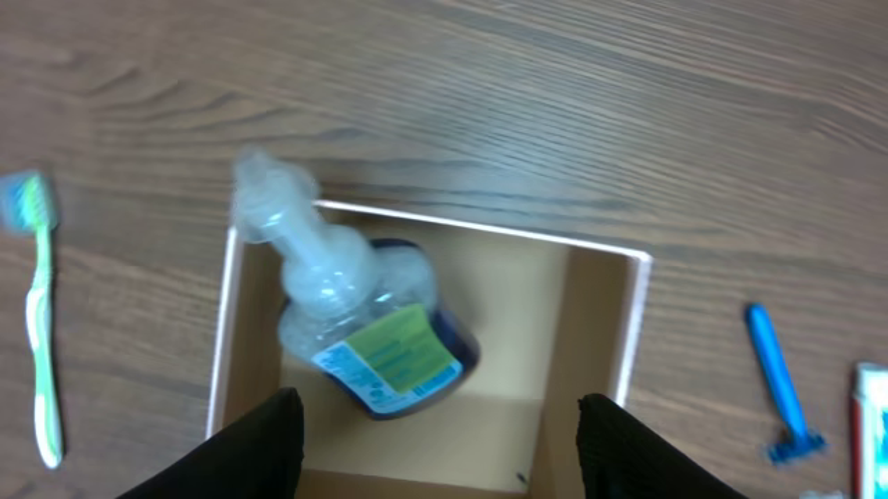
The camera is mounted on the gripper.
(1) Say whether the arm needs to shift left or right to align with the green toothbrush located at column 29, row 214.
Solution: Left, as far as I can tell.
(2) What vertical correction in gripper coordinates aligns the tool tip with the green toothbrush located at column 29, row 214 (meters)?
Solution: Shift 0.03 m down.
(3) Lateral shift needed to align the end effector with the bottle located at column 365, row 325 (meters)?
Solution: Probably 0.04 m to the left.
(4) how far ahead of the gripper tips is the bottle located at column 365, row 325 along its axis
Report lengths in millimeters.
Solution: About 97 mm along the axis.
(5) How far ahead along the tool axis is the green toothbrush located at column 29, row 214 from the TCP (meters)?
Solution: Around 0.19 m forward.
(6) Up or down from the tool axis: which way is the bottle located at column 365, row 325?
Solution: You'd move down.
